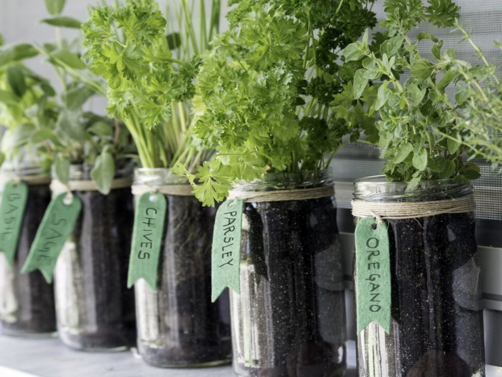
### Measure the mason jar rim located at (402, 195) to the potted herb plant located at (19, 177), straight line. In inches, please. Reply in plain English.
In the real scene, the mason jar rim located at (402, 195) and the potted herb plant located at (19, 177) are separated by 18 inches, point to point.

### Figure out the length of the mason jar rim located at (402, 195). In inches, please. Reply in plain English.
From one end to the other, the mason jar rim located at (402, 195) is roughly 3 inches.

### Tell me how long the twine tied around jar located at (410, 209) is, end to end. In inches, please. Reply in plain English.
End to end, the twine tied around jar located at (410, 209) spans about 4 inches.

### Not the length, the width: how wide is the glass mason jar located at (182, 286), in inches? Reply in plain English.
The span of the glass mason jar located at (182, 286) from edge to edge is 3 inches.

